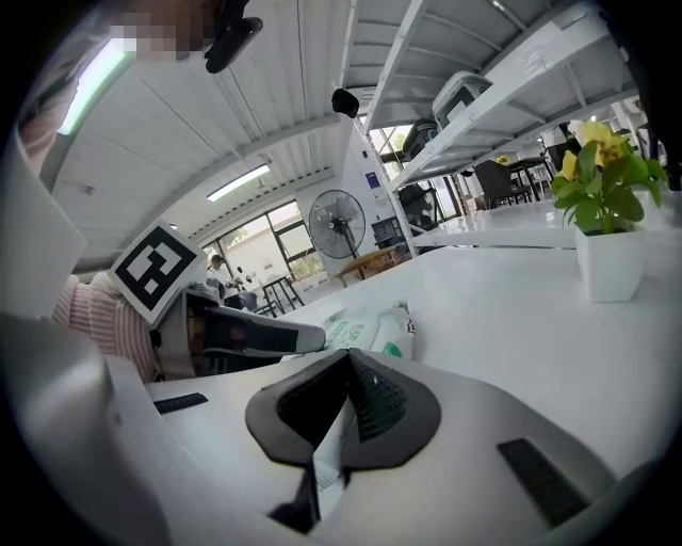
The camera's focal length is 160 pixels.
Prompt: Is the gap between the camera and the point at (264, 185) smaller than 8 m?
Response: yes

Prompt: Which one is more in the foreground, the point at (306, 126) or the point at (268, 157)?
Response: Going with the point at (306, 126).

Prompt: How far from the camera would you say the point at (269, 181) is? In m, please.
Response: Approximately 3.25 m.

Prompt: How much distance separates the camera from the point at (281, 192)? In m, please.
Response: Close to 3.75 m.

